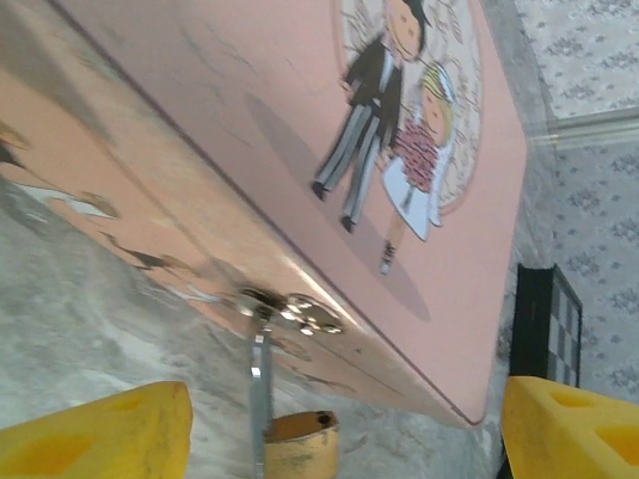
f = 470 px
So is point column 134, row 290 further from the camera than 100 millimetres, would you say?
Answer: Yes.
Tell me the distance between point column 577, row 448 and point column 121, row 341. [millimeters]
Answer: 148 millimetres.
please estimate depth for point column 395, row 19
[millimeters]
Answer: 153 millimetres.
